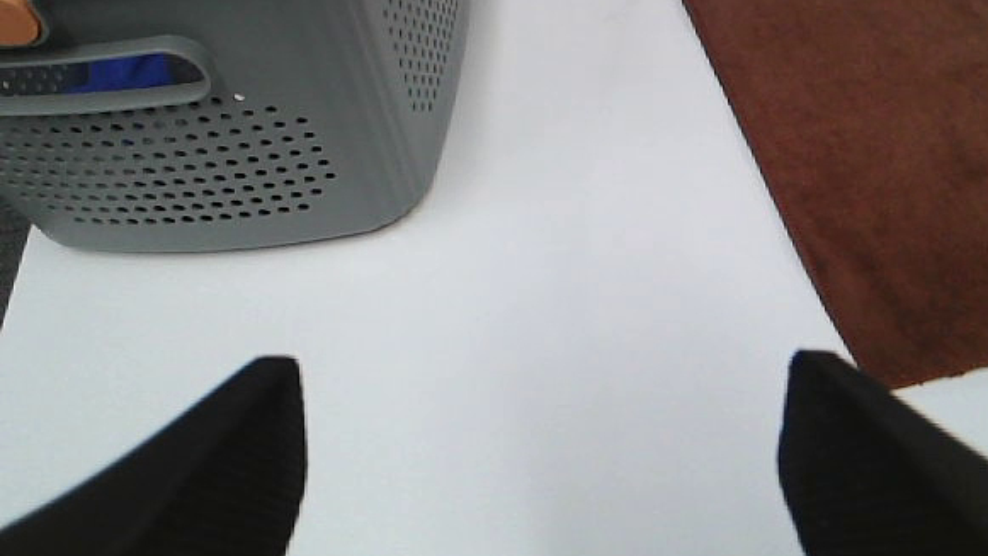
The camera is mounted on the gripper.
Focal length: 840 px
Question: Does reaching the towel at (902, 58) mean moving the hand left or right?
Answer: right

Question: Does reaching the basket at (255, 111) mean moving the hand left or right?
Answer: left

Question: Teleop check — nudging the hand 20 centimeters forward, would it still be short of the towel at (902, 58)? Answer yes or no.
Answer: yes

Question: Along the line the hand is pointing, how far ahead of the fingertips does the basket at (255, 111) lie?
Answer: ~21.5 centimeters

